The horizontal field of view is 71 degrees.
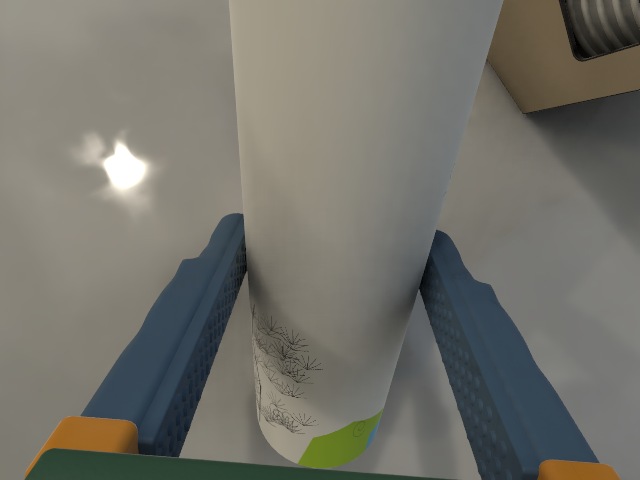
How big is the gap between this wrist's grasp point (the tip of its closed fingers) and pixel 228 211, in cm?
8.1

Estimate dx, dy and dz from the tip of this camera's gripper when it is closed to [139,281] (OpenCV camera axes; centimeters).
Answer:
(-9.1, 1.9, 4.4)

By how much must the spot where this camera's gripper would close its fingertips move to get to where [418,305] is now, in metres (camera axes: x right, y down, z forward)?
(0.046, 0.034, 0.067)

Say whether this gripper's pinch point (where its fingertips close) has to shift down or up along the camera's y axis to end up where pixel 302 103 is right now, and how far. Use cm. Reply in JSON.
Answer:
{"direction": "up", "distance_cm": 3.1}

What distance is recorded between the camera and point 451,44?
9.4 cm

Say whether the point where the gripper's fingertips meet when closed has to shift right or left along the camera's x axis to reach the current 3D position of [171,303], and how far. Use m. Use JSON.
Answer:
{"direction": "left", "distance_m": 0.041}

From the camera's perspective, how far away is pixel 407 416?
221 millimetres

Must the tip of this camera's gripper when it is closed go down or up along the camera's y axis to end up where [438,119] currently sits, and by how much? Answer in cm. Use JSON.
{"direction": "up", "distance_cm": 2.8}

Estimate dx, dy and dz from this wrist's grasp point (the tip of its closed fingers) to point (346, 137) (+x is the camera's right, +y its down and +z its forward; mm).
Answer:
(0, -23, -69)

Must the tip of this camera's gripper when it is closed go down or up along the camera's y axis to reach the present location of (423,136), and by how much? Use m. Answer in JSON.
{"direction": "up", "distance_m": 0.025}

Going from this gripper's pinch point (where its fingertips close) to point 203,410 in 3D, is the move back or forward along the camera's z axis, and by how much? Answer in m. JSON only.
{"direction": "forward", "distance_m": 0.036}

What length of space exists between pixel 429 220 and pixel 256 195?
0.047 meters

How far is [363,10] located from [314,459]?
14.0 centimetres

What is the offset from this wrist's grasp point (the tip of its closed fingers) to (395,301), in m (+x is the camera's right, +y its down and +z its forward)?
(0.016, 0.017, -0.039)

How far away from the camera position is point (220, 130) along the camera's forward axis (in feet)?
0.778

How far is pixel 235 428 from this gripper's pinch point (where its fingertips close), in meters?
0.103

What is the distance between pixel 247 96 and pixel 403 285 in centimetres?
6.6

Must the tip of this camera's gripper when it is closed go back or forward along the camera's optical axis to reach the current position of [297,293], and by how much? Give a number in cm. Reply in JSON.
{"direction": "back", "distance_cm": 4.5}

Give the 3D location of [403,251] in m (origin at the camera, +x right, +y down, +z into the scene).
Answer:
(0.022, 0.003, 0.120)

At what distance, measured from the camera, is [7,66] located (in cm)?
22.4
